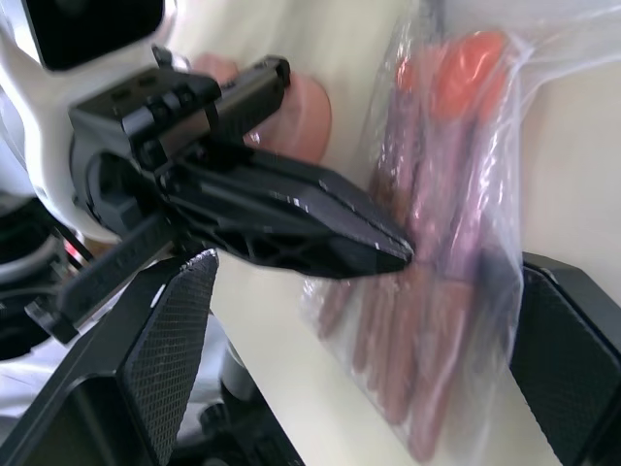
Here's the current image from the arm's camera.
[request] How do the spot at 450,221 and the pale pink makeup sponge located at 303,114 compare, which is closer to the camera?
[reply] the spot at 450,221
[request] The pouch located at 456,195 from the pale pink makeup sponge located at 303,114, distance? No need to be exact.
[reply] about 84 millimetres
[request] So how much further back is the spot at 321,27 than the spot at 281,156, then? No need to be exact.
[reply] about 68 millimetres
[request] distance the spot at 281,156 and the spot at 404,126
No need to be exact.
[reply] about 40 millimetres
